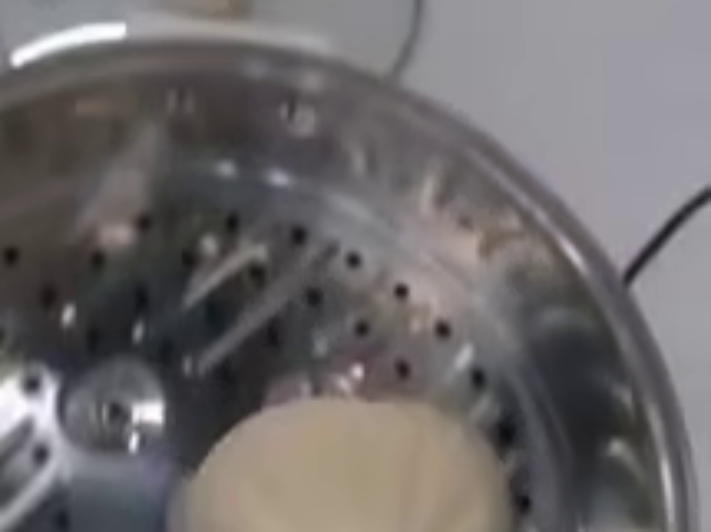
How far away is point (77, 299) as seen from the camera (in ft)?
1.345

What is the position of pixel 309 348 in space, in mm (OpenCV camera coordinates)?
(-18, 32, 419)

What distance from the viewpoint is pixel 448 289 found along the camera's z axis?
433mm

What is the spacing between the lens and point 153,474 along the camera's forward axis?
38.2 centimetres

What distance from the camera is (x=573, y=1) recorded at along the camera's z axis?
751 millimetres

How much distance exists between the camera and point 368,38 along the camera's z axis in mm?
685

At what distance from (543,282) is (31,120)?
192 mm

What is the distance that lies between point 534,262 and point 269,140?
4.40 inches

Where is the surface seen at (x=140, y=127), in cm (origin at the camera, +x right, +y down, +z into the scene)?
(-8.2, -5.2, 41.6)

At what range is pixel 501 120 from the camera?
2.269ft

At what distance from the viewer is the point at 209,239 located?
0.431 metres

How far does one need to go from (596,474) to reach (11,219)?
237 mm

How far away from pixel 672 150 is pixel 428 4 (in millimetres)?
182

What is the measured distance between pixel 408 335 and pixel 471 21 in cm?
35.1

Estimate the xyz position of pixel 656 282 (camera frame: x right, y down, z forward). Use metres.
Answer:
(0.180, 0.011, 0.666)

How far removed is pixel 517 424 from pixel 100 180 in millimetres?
186

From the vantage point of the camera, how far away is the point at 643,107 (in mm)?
725

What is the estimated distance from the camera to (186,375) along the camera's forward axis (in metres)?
0.403
